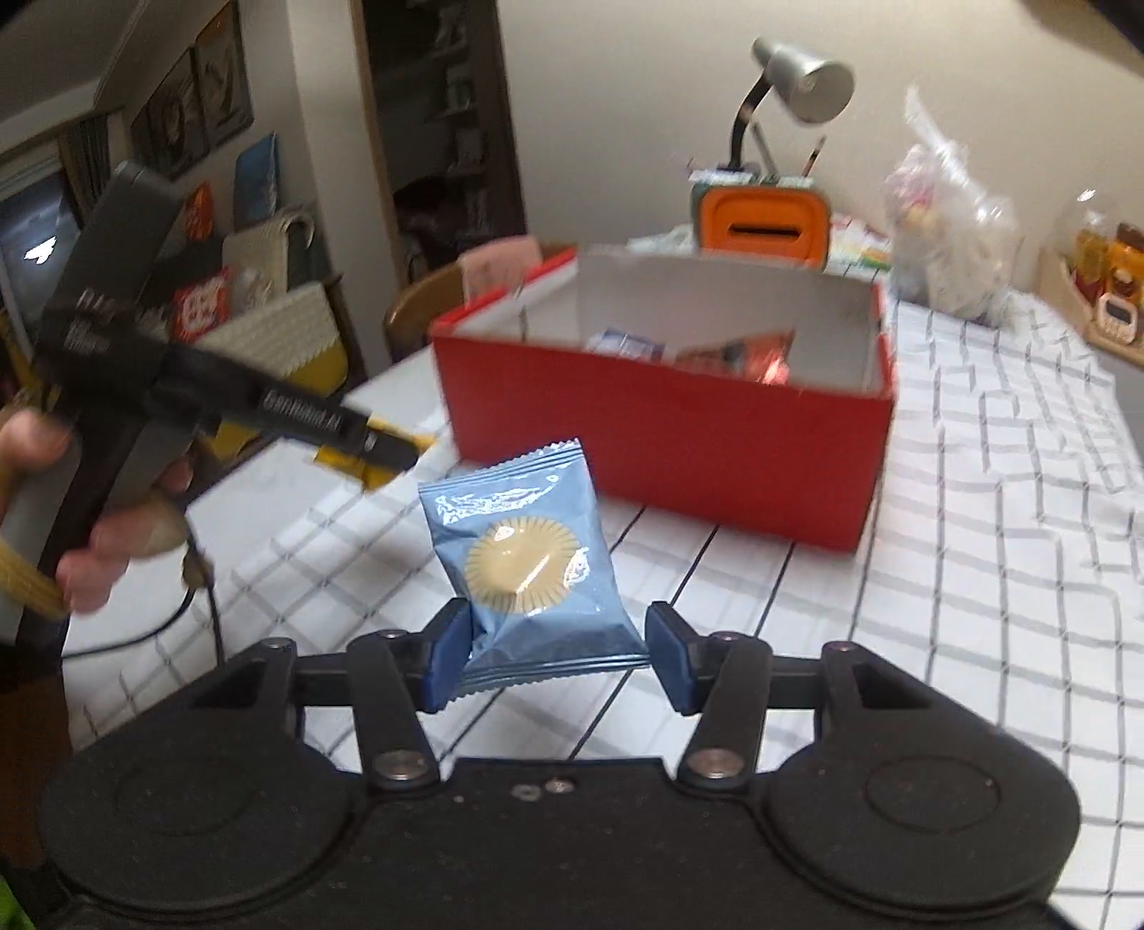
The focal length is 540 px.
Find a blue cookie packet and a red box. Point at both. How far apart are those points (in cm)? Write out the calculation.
Blue cookie packet: at (526, 565), depth ≈ 14.5 cm
Red box: at (665, 444), depth ≈ 28.7 cm
Offset across the image ≈ 8.0 cm
Depth offset = 28.7 − 14.5 = 14.2 cm
Distance = √(offset across the image² + depth offset²) = √(8.0² + 14.2²) = 16.3 cm
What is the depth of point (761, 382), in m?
0.23
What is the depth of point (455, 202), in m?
3.21
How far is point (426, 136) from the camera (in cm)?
292.9
